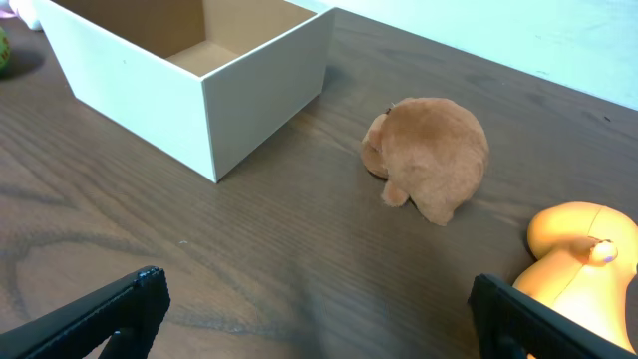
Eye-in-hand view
Measured from the camera, is point 589,171 farther than point 304,173?
Yes.
depth from camera for point 158,61
Tell me briefly.
It's roughly 0.208 meters from the lens.
Which is nearer in depth, point 333,46 or point 273,260? Tell me briefly.
Point 273,260.
Say whether point 62,213 sits closer to the lens than point 463,71 does.
Yes.
